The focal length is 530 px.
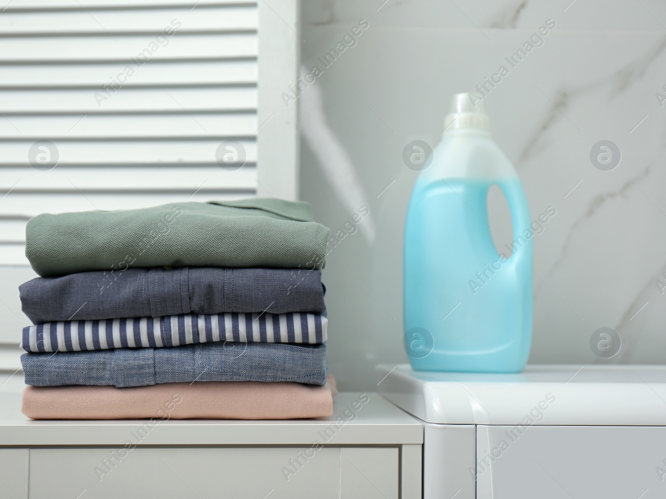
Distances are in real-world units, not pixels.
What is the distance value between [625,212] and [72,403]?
31.9 inches

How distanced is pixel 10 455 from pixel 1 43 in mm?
577

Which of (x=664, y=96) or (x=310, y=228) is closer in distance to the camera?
(x=310, y=228)

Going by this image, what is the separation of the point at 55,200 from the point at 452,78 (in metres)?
0.62

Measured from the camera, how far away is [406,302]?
2.16 feet

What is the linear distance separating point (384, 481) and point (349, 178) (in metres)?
0.47

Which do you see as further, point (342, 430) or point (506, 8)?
point (506, 8)

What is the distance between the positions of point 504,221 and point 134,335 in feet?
1.87

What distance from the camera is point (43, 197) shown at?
2.39 ft

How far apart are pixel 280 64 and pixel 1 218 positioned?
1.45ft

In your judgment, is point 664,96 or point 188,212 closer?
point 188,212

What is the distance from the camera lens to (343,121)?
823 millimetres

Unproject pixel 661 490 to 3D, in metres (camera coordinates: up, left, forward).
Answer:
(-0.21, -0.29, 0.46)

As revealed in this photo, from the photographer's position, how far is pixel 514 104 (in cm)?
84

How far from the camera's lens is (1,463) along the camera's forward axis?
1.54ft

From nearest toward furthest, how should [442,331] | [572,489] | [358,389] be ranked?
[572,489] → [442,331] → [358,389]

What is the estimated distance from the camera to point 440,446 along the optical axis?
470 millimetres

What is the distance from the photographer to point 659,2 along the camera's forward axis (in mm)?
855

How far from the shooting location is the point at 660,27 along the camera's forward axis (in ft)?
2.80

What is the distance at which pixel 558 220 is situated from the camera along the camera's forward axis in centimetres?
83

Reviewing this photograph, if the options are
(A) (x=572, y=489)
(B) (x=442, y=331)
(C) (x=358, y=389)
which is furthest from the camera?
(C) (x=358, y=389)

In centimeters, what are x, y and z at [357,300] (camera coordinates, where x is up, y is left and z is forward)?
(-8, -4, 81)

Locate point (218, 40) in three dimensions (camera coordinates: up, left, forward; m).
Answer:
(0.29, 0.16, 0.72)
